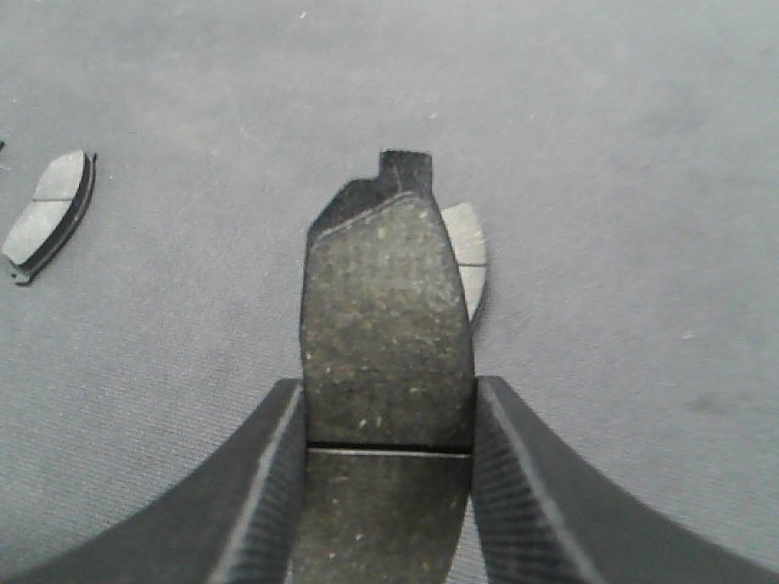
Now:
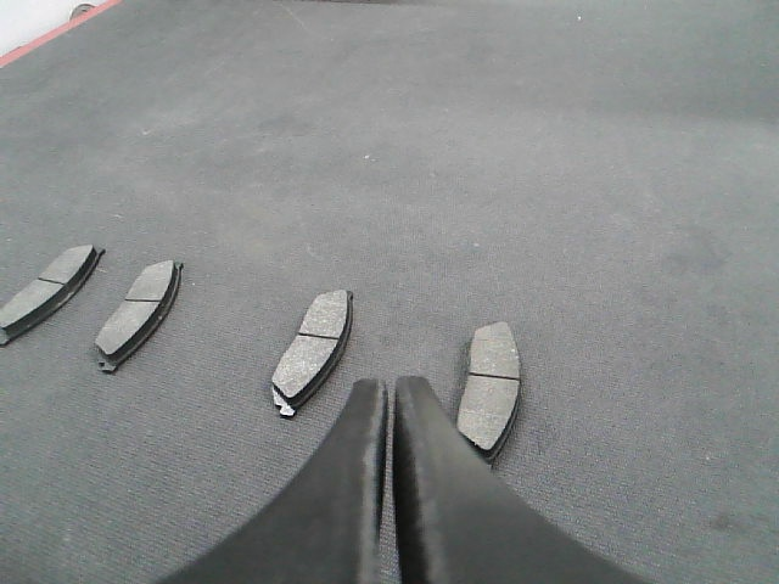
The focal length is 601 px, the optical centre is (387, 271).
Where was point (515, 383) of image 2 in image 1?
[481, 271]
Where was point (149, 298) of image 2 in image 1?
[59, 197]
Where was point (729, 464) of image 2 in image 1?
[709, 341]
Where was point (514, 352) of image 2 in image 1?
[479, 236]
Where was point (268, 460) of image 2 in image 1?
[213, 371]
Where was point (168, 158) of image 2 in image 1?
[68, 28]
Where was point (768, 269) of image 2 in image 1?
[753, 126]
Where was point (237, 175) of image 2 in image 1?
[152, 45]
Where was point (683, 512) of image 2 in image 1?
[660, 395]
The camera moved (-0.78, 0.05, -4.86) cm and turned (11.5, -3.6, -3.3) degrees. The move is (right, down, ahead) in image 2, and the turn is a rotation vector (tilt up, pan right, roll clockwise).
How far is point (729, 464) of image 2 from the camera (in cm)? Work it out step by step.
In image 1: (709, 341)
Lens distortion: small
Corrected for the turn = (709, 341) rotated by (-11.5, 3.6, 3.3) degrees = (768, 495)
Disparity in x = 768 - 729 = 39 px
Pixels from centre = 768 - 387 = 381 px
Depth = (focal length × move right - pixels from centre × move ahead) / disparity = (601 × (-0.78) - 381 × (-4.86)) / 39 = (-468.78 - (-1851.66)) / 39 = 1382.88 / 39 = 35.5 cm
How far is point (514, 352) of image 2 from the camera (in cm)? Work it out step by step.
In image 1: (479, 236)
Lens distortion: small
Corrected for the turn = (479, 236) rotated by (-11.5, 3.6, 3.3) degrees = (518, 364)
Disparity in y = 364 - 352 = 12 px
Pixels from centre = 364 - 271 = 93 px
Depth = (focal length × move down - pixels from centre × move ahead) / disparity = (601 × 0.05 - 93 × (-4.86)) / 12 = (30.05 - (-451.98)) / 12 = 482.03 / 12 = 40.2 cm
